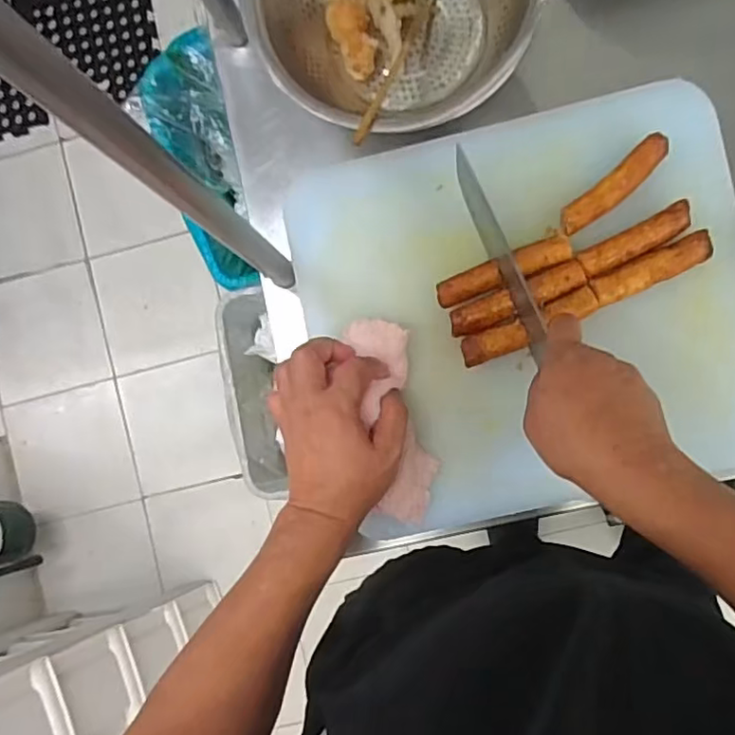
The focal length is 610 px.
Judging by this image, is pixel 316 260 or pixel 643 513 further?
pixel 316 260

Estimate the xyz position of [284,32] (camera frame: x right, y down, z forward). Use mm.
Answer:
(-64, -283, 587)

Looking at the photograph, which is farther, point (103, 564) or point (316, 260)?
point (103, 564)

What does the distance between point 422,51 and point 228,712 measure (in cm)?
56.6

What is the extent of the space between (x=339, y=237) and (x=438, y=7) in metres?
0.23

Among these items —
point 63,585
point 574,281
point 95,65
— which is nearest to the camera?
point 574,281

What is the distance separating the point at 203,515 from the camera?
153.1cm

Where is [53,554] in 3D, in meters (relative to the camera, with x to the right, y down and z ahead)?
(-0.732, 0.459, 1.539)

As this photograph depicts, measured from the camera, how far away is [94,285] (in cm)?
159.9

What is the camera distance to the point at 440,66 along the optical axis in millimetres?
584

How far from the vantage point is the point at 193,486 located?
153.8 centimetres

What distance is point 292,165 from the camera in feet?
2.12

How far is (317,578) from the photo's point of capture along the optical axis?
454 mm

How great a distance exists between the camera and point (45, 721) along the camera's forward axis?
0.91m

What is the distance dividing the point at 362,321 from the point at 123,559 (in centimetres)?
121.4

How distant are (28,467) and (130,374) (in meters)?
0.32

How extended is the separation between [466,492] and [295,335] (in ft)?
0.73

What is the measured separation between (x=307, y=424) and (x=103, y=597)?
1256mm

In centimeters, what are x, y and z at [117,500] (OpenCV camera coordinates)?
(-57.9, 32.8, 152.5)

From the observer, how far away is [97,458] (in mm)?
1540

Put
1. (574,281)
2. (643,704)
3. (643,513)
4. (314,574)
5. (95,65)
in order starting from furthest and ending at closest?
(95,65) → (574,281) → (314,574) → (643,513) → (643,704)

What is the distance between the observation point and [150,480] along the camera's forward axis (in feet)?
5.04

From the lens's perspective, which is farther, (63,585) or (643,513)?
(63,585)
